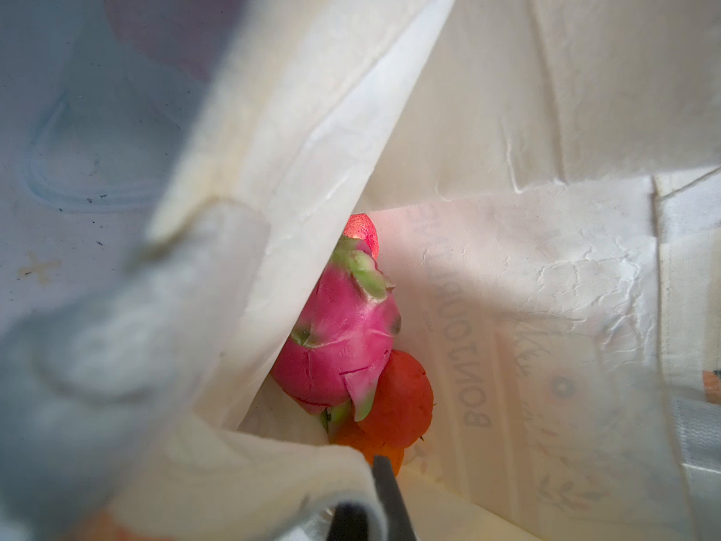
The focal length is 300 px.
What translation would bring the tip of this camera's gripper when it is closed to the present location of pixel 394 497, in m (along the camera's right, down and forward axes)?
(0.006, -0.003, -0.020)

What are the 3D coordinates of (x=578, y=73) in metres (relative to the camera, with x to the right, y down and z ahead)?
(0.053, -0.044, 0.073)

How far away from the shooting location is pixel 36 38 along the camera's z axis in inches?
8.57

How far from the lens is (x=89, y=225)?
232mm

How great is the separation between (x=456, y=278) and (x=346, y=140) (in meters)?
0.194

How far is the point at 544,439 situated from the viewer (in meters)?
0.246

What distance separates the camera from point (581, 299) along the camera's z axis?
20.5cm

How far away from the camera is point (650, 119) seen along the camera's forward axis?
2.71 inches

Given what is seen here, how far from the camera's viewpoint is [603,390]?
8.74 inches

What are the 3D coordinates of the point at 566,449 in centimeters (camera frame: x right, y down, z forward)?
(17.4, 14.1, 24.1)

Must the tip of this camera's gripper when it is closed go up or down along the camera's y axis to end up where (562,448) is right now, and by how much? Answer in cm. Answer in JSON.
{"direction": "down", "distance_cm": 8.5}

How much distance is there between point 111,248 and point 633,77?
0.997 ft

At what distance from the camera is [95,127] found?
9.10 inches

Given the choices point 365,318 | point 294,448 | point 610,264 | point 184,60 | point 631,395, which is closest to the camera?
point 294,448

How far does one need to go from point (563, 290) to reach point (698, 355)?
0.092 m

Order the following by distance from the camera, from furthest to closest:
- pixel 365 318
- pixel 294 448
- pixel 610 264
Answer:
pixel 610 264
pixel 365 318
pixel 294 448

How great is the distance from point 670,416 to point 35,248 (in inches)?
18.43

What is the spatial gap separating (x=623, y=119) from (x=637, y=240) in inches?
5.70

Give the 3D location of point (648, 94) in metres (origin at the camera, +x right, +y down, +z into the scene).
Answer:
(0.065, -0.037, 0.067)

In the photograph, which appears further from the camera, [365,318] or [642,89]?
[365,318]

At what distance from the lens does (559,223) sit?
0.186 m

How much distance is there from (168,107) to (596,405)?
40.1cm

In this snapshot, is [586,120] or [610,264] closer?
[586,120]

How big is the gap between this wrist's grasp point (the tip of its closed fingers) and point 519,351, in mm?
195

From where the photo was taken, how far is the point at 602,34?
0.069 m

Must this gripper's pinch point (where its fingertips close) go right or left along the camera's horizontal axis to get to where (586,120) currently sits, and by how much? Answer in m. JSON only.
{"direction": "right", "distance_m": 0.054}

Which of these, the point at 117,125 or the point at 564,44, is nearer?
the point at 564,44
